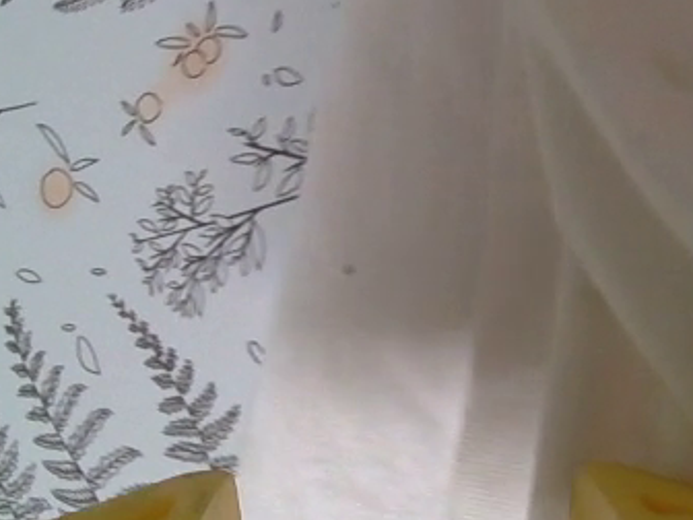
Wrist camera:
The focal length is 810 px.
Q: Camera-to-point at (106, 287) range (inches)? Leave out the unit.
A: 6.1
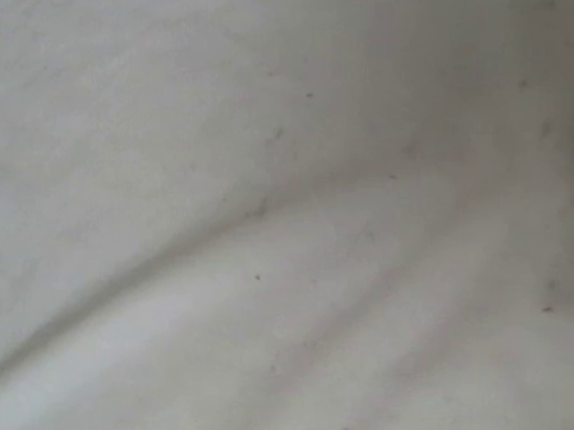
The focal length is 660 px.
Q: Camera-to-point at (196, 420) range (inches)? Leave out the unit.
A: 8.6
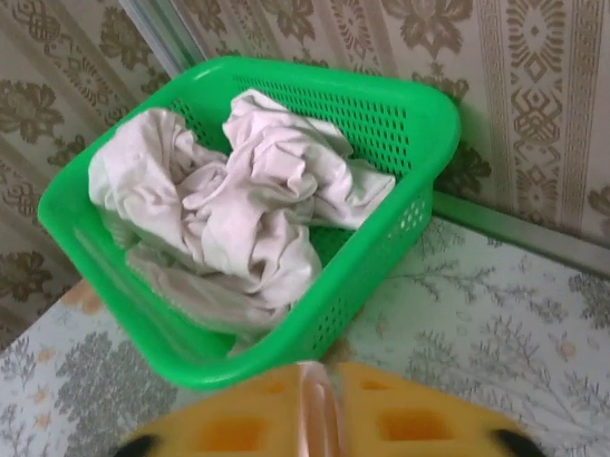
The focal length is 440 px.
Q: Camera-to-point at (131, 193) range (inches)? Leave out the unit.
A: 16.9
